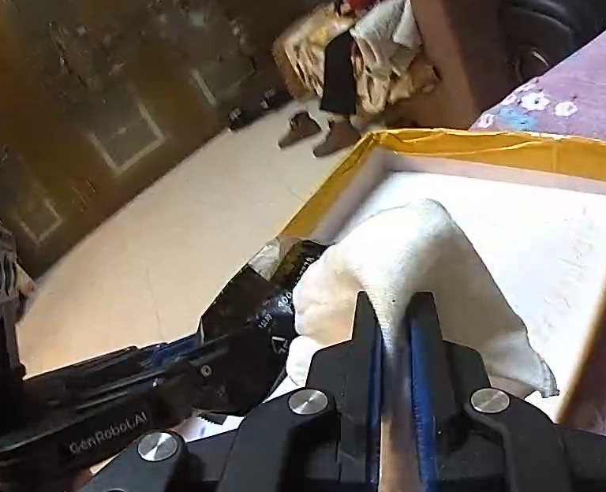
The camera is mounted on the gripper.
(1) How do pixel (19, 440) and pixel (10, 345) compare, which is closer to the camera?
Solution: pixel (19, 440)
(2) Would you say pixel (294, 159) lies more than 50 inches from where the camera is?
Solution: Yes
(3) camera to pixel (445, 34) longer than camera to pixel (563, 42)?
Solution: Yes
